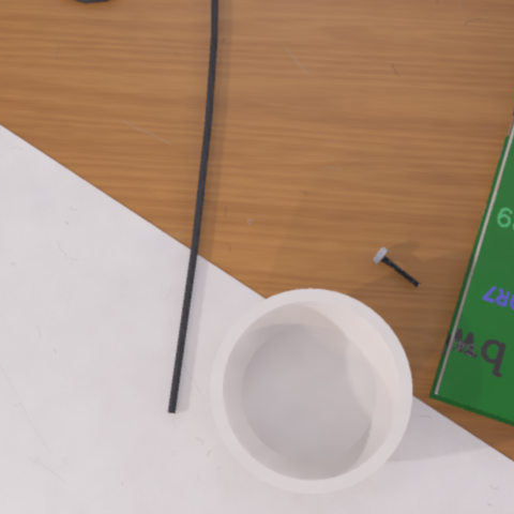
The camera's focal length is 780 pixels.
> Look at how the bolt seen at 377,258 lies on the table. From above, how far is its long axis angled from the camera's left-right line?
about 40°
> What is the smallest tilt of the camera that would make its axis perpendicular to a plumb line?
about 77°
